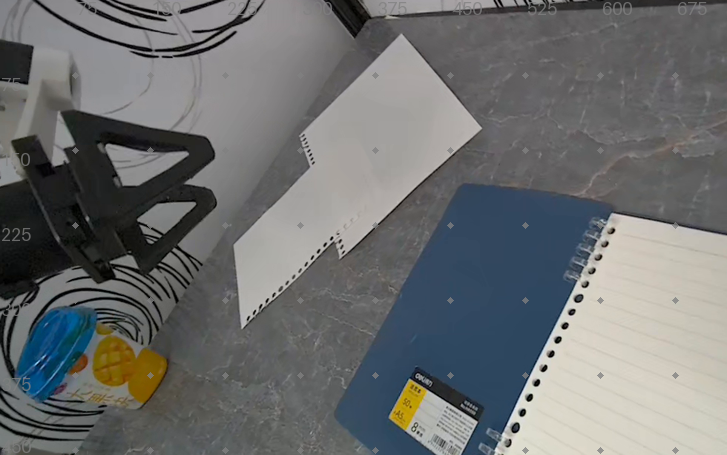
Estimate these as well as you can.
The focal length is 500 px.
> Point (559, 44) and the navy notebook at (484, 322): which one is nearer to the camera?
the navy notebook at (484, 322)
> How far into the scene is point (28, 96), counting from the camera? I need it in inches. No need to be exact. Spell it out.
fifteen inches
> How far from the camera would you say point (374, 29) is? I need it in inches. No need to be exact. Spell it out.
twenty-eight inches
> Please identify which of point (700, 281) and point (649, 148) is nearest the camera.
point (700, 281)
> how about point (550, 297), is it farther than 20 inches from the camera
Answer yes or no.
no
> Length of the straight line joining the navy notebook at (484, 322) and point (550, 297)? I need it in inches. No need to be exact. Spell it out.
two inches
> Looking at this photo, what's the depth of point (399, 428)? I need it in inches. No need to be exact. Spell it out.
thirteen inches
